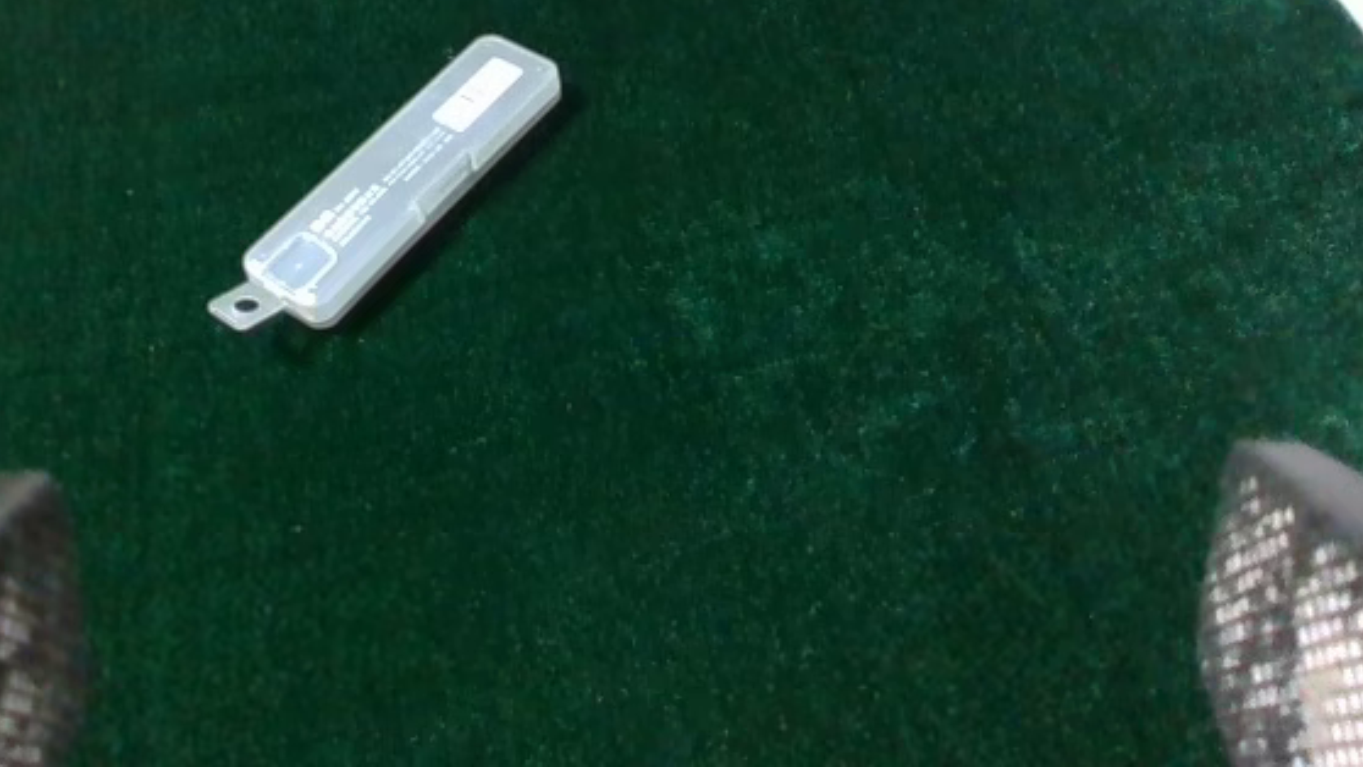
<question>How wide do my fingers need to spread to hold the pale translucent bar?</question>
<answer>3.9 cm</answer>
